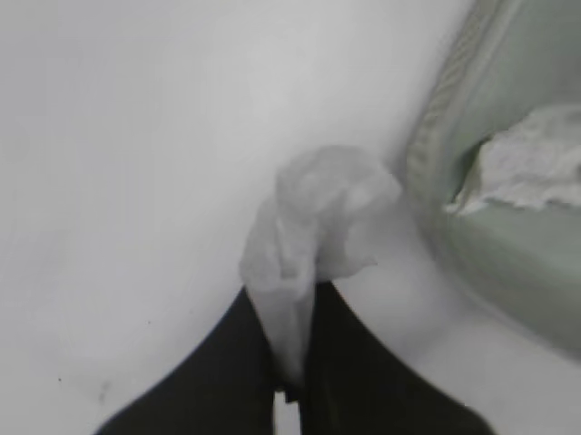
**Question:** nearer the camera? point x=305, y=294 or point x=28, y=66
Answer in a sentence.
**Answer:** That's point x=305, y=294.

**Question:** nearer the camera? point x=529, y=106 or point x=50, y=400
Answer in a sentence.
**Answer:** That's point x=529, y=106.

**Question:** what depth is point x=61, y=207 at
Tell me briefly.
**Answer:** Roughly 0.241 meters.

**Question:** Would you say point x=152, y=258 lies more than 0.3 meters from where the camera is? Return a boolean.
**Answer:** false

